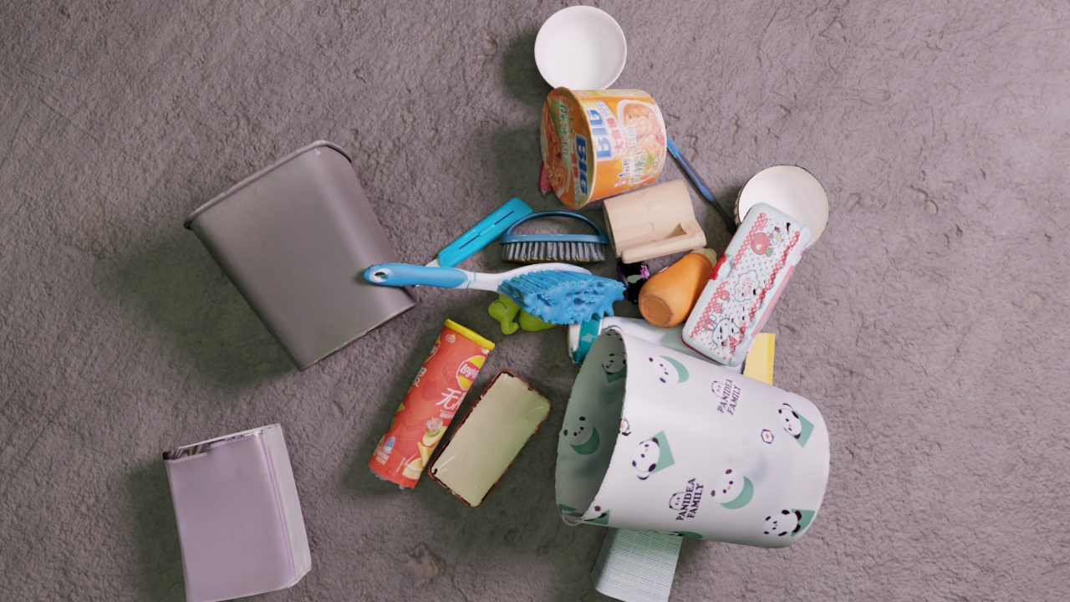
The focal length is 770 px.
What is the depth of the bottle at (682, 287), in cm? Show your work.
Opposite edges: (701, 248), (657, 326)
Real span parallel to the image plane ≈ 11.4 cm
Span in the image = √((701 − 657)² + (326 − 248)²) = 90 px
Depth = focal length × real span / span in the image = 770 × 11.4 / 90 = 97.5 cm
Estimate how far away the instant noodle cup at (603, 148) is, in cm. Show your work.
Opposite edges: (540, 147), (666, 147)
Real span parallel to the image plane ≈ 15.8 cm
Span in the image = 666 − 540 = 126 px
Depth = focal length × real span / span in the image = 770 × 15.8 / 126 = 96.6 cm
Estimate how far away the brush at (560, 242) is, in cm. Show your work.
Opposite edges: (499, 239), (608, 239)
Real span parallel to the image plane ≈ 14.2 cm
Span in the image = 608 − 499 = 109 px
Depth = focal length × real span / span in the image = 770 × 14.2 / 109 = 100.3 cm
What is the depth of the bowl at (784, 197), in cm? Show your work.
Opposite edges: (740, 190), (828, 220)
Real span parallel to the image plane ≈ 12.0 cm
Span in the image = √((828 − 740)² + (220 − 190)²) = 93 px
Depth = focal length × real span / span in the image = 770 × 12.0 / 93 = 99.4 cm
